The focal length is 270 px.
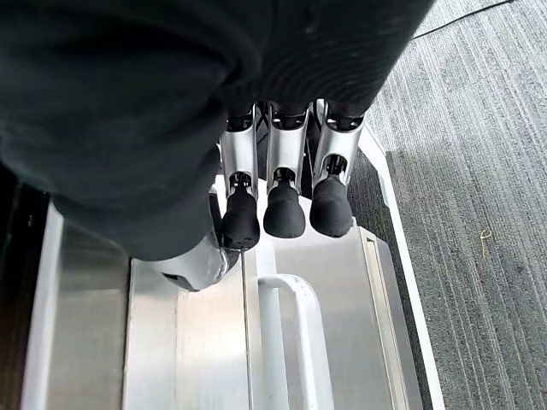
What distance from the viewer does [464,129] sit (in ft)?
1.804

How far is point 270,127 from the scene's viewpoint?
12.1 cm

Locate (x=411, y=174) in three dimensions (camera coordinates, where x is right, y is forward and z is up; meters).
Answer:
(0.335, 0.601, 0.097)

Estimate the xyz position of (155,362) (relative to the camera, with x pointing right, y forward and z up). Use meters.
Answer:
(-0.044, 0.111, -0.060)

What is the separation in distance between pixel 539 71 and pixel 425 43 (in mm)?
242

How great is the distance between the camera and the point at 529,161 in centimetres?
47.5

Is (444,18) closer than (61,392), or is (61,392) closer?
(61,392)

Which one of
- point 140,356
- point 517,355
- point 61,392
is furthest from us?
point 517,355

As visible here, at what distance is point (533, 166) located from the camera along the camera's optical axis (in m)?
0.471

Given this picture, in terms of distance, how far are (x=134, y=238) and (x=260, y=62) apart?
0.175 ft

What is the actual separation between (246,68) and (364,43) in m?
0.027

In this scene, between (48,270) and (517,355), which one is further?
(517,355)

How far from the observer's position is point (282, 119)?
0.114 metres

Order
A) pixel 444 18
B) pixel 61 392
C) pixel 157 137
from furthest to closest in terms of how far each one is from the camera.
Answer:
1. pixel 444 18
2. pixel 61 392
3. pixel 157 137

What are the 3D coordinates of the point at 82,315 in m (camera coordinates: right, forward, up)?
(-0.063, 0.095, -0.034)

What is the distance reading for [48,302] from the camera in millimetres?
89

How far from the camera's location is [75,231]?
3.88 inches

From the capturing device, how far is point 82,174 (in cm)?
4.8

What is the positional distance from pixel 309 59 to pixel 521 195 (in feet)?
1.989

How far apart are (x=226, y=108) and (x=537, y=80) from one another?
0.709 m

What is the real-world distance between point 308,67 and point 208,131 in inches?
1.27

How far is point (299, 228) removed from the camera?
123mm

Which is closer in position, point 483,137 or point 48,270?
point 48,270
